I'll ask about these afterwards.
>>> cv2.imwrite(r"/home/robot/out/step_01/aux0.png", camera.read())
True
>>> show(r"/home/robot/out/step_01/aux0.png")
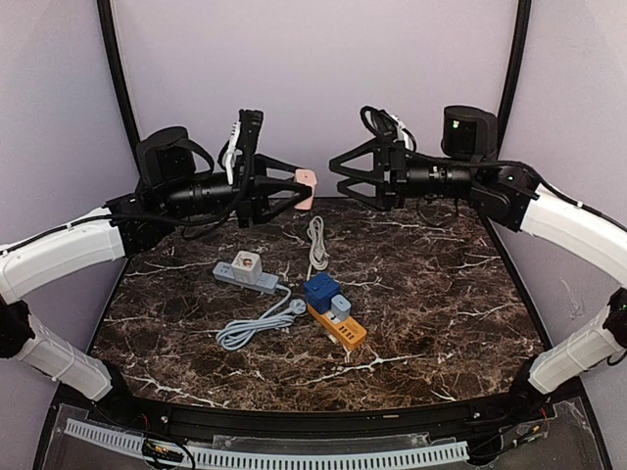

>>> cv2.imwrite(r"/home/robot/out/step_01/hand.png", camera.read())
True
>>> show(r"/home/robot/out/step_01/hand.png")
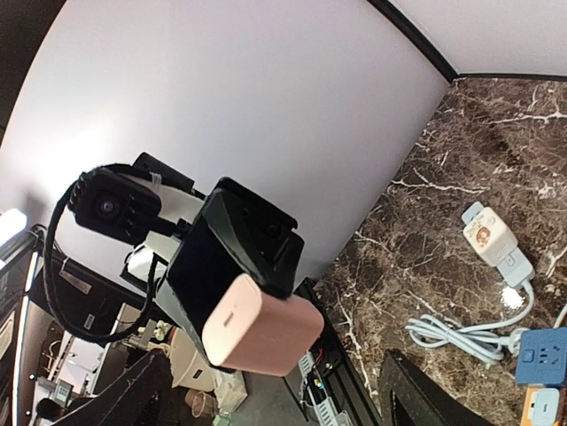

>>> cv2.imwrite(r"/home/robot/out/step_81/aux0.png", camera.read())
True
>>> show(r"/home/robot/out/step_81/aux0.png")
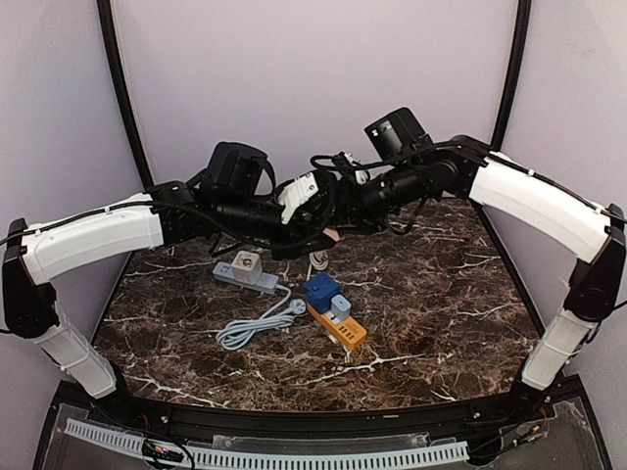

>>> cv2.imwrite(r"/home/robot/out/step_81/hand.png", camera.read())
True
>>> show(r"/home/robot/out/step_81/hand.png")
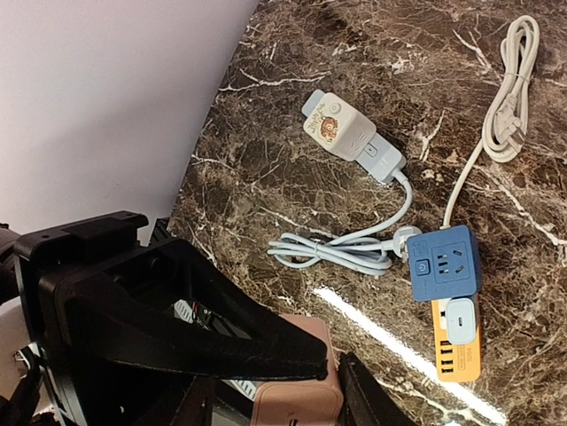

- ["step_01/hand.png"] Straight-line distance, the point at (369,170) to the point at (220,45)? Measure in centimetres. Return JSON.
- {"estimate_cm": 48.7}
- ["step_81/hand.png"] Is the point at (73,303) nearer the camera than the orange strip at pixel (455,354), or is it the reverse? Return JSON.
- {"estimate": "point at (73,303)"}
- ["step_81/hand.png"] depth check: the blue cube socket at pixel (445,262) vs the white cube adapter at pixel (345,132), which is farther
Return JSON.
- {"estimate": "white cube adapter"}
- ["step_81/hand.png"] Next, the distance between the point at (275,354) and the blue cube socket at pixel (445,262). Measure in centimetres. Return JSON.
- {"estimate_cm": 20.5}
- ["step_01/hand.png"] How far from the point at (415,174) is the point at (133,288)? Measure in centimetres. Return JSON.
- {"estimate_cm": 78.4}
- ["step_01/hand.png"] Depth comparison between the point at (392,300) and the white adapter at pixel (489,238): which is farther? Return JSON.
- {"estimate": "point at (392,300)"}
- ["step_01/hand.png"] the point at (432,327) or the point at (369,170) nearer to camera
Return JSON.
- {"estimate": "point at (432,327)"}
